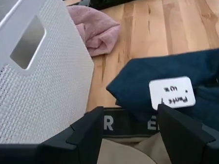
Gripper needs to go left or right to reach the navy-teal garment at [213, 90]?
Answer: Right.
Lateral offset, tool tip to the white tag at [173, 92]?
Answer: Right 2.3 inches.
